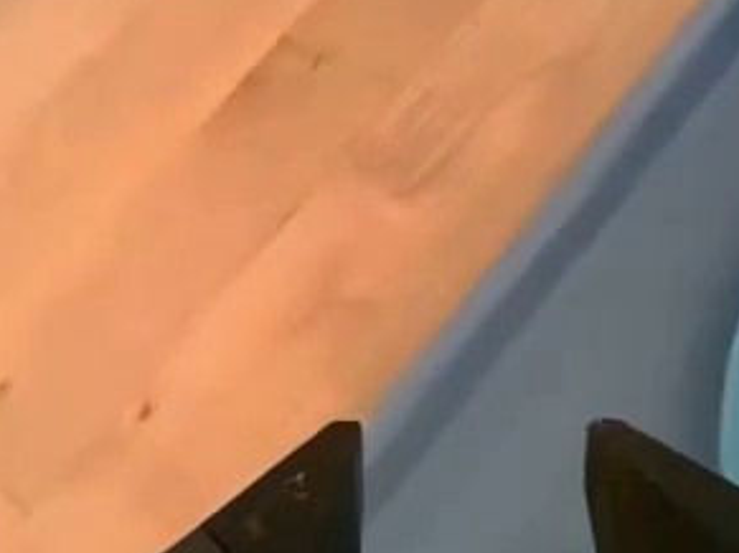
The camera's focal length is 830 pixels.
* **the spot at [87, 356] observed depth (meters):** 0.283
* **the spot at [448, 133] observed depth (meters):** 0.294
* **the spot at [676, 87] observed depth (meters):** 0.275
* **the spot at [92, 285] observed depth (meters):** 0.288
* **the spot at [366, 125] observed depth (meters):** 0.296
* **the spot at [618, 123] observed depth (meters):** 0.270
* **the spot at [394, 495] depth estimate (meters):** 0.268
